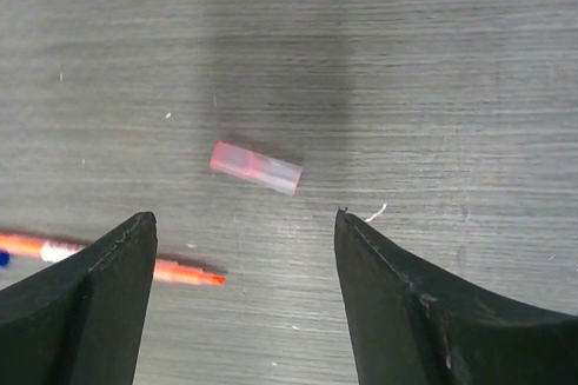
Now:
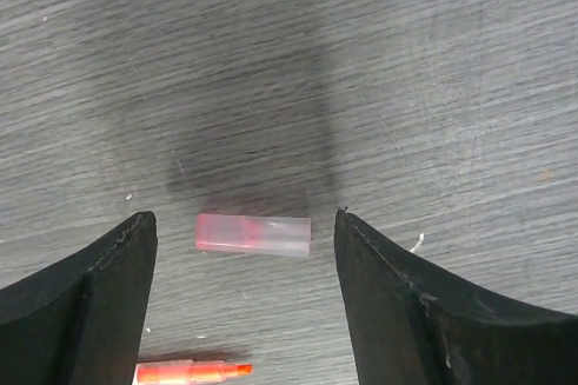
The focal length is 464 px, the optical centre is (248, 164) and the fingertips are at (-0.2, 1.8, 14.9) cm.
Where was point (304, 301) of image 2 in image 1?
[280, 236]
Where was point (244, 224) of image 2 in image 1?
[250, 158]
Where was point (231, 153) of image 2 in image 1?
[255, 101]
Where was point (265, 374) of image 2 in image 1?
[232, 292]
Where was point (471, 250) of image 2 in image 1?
[420, 227]
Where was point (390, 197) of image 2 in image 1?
[368, 167]
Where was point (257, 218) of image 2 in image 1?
[262, 156]
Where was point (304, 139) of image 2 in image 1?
[313, 104]
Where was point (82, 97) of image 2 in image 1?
[156, 28]
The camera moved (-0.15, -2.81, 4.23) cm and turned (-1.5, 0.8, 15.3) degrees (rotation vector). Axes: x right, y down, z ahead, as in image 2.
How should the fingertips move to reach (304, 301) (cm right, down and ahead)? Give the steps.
Same point in image 1: (280, 236)
Lens distortion: small
Corrected for the turn = (280, 236) rotated by (1.5, -0.8, -15.3) degrees = (290, 214)
Disparity in y = 214 - 301 = -87 px
Pixels from centre = 214 - 164 = 50 px
Depth = (focal length * move down - pixels from centre * move ahead) / disparity = (464 * (-2.81) - 50 * 4.23) / (-87) = (-1303.84 - 211.5) / (-87) = -1515.34 / (-87) = 17.4 cm
Right of the camera = (x - centre x) * depth / focal length = (304 - 248) * 17.4 / 464 = 2.1 cm
Down from the camera = (y - centre y) * depth / focal length = (301 - 164) * 17.4 / 464 = 5.1 cm
From the fingertips = (right, down, depth) - fingertips = (2.1, 5.1, 17.4) - (-0.2, 1.8, 14.9) = (2.3, 3.3, 2.5) cm
Between the fingers? no
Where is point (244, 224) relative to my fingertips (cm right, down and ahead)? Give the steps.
Same point in image 1: (250, 158)
Lens distortion: small
Corrected for the turn = (250, 158) rotated by (1.5, -0.8, -15.3) degrees = (240, 147)
Disparity in y = 147 - 224 = -77 px
Pixels from centre = 147 - 164 = -17 px
Depth = (focal length * move down - pixels from centre * move ahead) / disparity = (464 * (-2.81) - (-17) * 4.23) / (-77) = (-1303.84 - (-71.91)) / (-77) = -1231.93 / (-77) = 16.0 cm
Right of the camera = (x - centre x) * depth / focal length = (244 - 248) * 16.0 / 464 = -0.1 cm
Down from the camera = (y - centre y) * depth / focal length = (224 - 164) * 16.0 / 464 = 2.1 cm
From the fingertips = (right, down, depth) - fingertips = (-0.1, 2.1, 16.0) - (-0.2, 1.8, 14.9) = (0.1, 0.3, 1.1) cm
Between the fingers? yes
